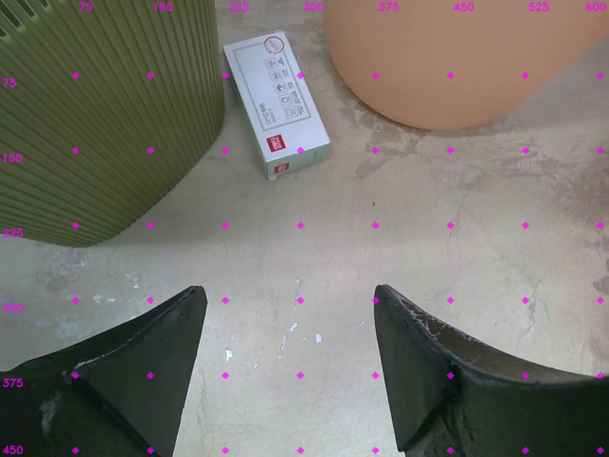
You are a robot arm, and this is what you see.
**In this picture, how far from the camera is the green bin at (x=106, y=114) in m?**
roughly 0.201 meters

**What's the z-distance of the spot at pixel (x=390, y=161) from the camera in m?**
roughly 0.336 meters

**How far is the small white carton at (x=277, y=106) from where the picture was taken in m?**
roughly 0.298 meters

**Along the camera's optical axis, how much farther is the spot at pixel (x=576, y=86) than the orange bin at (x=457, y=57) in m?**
roughly 0.137 meters

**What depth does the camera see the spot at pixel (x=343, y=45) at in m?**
roughly 0.305 meters

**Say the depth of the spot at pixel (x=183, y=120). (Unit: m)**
roughly 0.259 meters

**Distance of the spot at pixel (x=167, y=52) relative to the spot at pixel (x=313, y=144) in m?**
roughly 0.123 meters

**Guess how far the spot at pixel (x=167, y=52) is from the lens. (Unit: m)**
roughly 0.212 meters

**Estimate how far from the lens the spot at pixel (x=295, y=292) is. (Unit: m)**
roughly 0.302 meters

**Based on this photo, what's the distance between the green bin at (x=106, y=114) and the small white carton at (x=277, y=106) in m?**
roughly 0.134 meters

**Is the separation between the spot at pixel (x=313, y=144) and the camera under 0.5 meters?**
yes

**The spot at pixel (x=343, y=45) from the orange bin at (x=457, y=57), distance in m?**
roughly 0.105 meters

